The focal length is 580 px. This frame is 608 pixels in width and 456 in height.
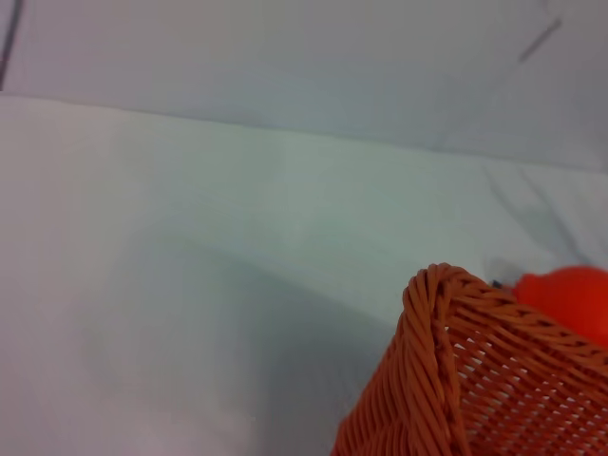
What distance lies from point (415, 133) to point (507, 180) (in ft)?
0.554

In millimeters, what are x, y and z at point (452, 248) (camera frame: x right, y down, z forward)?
(137, 16, 514)

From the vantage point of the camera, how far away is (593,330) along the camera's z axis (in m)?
0.441

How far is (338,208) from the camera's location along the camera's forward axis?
1.499 ft

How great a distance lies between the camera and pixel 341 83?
0.446 meters

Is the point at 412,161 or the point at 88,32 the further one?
the point at 412,161

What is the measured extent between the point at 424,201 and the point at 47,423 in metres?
0.380

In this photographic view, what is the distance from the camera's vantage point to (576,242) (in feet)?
2.187

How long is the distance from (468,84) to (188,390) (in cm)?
36.5

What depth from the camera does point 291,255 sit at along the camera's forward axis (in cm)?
39.5

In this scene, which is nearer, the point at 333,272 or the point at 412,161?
the point at 333,272

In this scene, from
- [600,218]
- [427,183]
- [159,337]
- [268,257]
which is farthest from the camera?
[600,218]

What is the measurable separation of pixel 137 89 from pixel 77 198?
0.091 meters

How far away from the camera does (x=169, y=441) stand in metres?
0.272

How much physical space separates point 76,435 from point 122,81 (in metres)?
0.215

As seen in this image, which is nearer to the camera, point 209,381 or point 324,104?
point 209,381

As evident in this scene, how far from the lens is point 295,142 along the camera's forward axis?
47.9 centimetres

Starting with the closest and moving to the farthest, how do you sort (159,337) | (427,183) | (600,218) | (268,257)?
(159,337)
(268,257)
(427,183)
(600,218)

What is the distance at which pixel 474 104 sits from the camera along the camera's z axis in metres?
0.548

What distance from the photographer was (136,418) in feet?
0.886

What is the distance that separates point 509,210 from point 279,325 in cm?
37.0

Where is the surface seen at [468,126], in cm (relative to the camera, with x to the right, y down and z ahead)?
(17.2, -10.4, 58.5)

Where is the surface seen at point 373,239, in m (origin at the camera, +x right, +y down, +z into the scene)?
(0.060, 0.007, 0.457)
